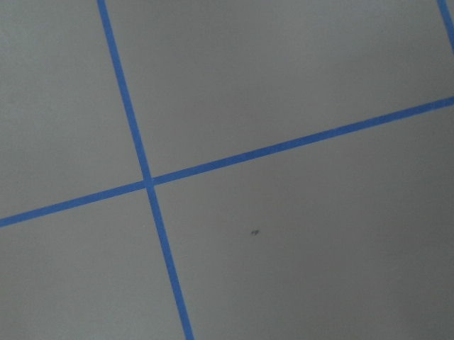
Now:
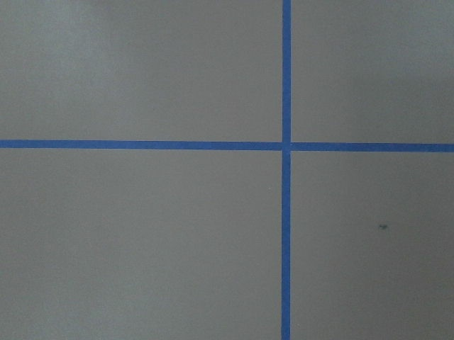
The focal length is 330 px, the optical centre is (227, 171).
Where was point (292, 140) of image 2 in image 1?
[153, 176]
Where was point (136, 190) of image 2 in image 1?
[23, 262]
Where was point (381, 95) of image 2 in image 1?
[222, 111]
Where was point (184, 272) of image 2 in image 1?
[87, 325]
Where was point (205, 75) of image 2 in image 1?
[56, 137]
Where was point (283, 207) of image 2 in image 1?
[160, 239]
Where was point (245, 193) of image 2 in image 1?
[122, 236]
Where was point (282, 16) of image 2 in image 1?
[113, 62]
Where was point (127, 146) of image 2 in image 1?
[3, 224]
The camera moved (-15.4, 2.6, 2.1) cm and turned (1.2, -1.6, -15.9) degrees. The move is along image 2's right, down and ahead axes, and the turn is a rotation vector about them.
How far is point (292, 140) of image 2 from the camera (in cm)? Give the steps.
Match in image 1: (153, 176)
Lens distortion: small
Corrected for the turn = (153, 176) rotated by (-1.2, 1.6, 15.9) degrees = (163, 164)
Disparity in x = 163 - 292 = -129 px
Pixels from centre = 163 - 227 = -64 px
Depth = (focal length * move right - pixels from centre * move ahead) / disparity = (330 * (-15.4) - (-64) * 2.1) / (-129) = (-5082 - (-134.4)) / (-129) = -4947.6 / (-129) = 38.4 cm
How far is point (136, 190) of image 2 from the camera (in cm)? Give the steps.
Match in image 1: (23, 262)
Lens distortion: small
Corrected for the turn = (23, 262) rotated by (-1.2, 1.6, 15.9) degrees = (17, 210)
Disparity in x = 17 - 136 = -119 px
Pixels from centre = 17 - 227 = -210 px
Depth = (focal length * move right - pixels from centre * move ahead) / disparity = (330 * (-15.4) - (-210) * 2.1) / (-119) = (-5082 - (-441)) / (-119) = -4641 / (-119) = 39.0 cm
